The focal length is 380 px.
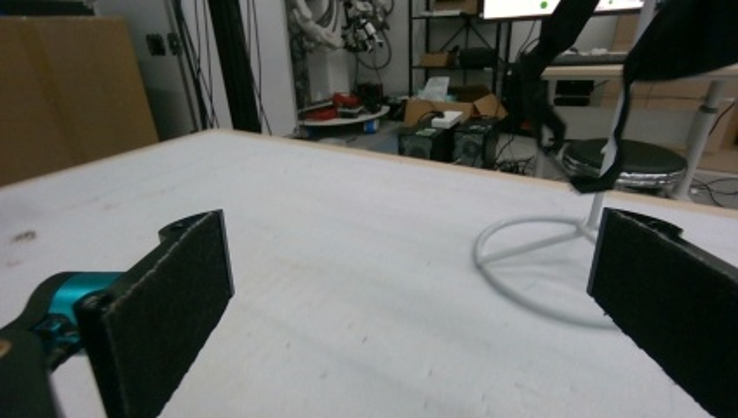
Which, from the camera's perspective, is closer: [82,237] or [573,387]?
[573,387]

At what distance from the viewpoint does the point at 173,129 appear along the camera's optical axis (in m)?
2.221

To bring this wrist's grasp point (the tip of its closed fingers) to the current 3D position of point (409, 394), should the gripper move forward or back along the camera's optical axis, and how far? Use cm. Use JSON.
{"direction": "forward", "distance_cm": 7.5}

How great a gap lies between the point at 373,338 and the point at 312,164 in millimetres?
318

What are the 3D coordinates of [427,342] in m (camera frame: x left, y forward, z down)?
(-0.034, 0.216, 0.076)

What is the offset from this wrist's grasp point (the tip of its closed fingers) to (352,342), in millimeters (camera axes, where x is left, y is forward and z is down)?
(18, 108, 69)

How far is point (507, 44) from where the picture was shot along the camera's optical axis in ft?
9.405

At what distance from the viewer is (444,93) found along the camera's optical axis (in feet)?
8.829

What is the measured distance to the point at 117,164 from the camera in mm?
549

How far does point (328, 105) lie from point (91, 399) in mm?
2940

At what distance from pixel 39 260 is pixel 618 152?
0.451 meters

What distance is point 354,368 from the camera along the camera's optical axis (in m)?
0.203

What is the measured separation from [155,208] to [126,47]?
5.651ft

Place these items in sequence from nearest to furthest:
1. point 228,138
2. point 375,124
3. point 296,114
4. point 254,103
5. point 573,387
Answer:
point 573,387
point 228,138
point 254,103
point 296,114
point 375,124

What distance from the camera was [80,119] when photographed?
63.53 inches

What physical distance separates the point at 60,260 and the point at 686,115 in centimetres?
205.8

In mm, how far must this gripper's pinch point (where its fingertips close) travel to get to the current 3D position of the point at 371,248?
197

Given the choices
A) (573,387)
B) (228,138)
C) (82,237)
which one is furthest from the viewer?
(228,138)

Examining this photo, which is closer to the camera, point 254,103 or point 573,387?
point 573,387

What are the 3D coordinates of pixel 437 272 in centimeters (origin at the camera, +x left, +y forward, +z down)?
(-5.1, 27.4, 4.5)

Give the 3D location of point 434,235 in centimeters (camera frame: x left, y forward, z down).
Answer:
(-5.6, 31.9, 2.2)

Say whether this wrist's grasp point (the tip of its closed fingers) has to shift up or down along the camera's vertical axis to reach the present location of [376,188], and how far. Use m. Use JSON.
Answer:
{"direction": "up", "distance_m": 0.031}

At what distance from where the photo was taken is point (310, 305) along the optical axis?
0.251 metres

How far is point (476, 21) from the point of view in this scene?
306.0 centimetres

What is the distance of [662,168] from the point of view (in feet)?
3.256

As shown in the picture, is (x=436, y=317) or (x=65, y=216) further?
(x=65, y=216)

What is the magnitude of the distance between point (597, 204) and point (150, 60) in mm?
2422
